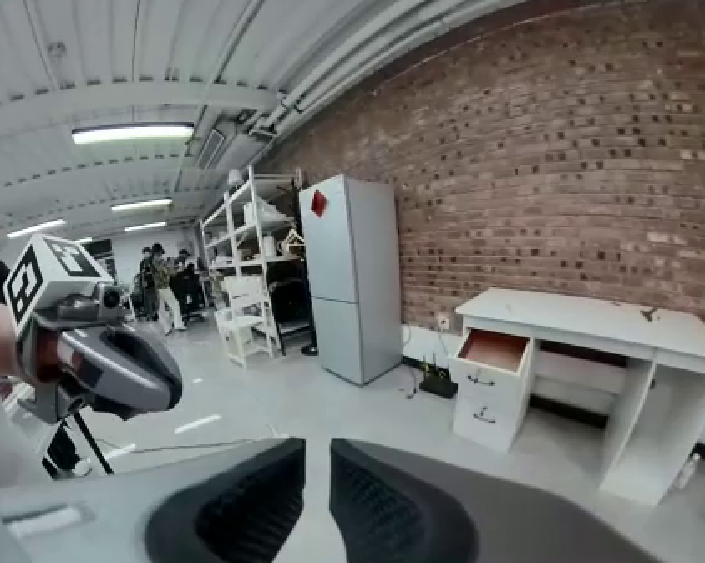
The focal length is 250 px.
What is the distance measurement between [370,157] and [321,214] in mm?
832

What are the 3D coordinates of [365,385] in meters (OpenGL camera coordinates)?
(0.116, -0.829, -1.935)

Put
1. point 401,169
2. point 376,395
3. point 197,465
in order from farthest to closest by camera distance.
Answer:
point 401,169 > point 376,395 > point 197,465

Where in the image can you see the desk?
(595,318)

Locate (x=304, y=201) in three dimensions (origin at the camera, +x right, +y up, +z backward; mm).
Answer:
(-364, 641, -1964)

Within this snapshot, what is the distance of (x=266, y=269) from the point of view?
8.763 feet

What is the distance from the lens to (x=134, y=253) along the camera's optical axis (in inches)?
169.42

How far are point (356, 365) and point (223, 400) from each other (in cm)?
115.1

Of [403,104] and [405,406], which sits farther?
[403,104]

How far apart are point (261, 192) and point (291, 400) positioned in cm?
254.0

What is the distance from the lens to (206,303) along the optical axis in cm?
471.3

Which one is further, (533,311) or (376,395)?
(376,395)

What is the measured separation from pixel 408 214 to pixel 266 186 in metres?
1.786

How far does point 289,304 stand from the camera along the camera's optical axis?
109.84 inches

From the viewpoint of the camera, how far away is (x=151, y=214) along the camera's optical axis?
4462 mm

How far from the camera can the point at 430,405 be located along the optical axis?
1.606 m

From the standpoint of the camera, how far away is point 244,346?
287.6cm

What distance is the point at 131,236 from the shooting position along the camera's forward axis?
4259 millimetres
